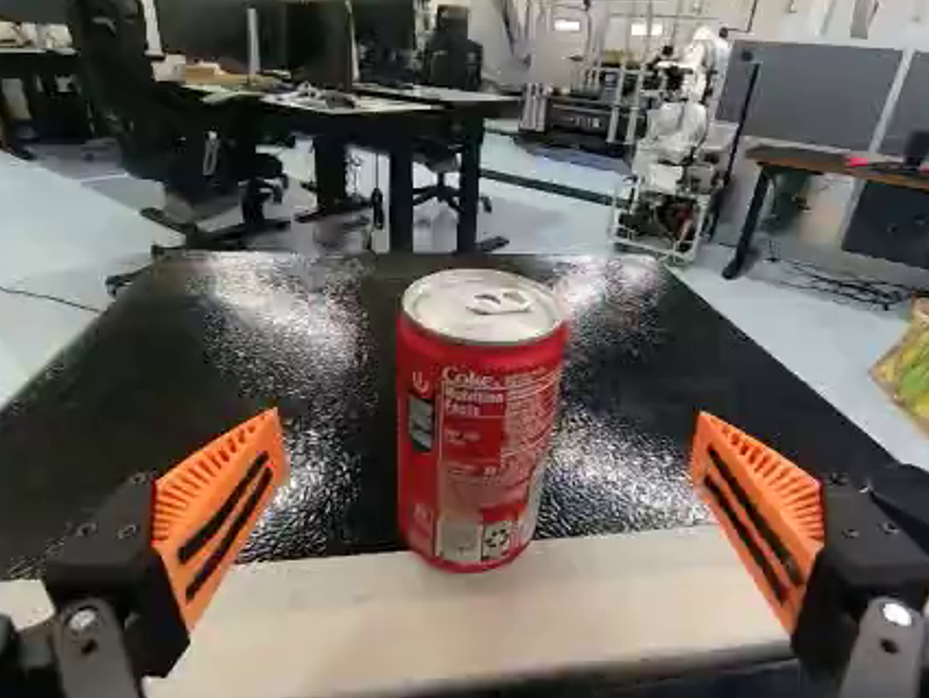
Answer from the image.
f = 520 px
For a 0.073 m opening, is the red can narrow enough? True or false?
Answer:
True
What's the end-to-end length of the red can, in m? Roughly is fine. Digits only.
Answer:
0.11
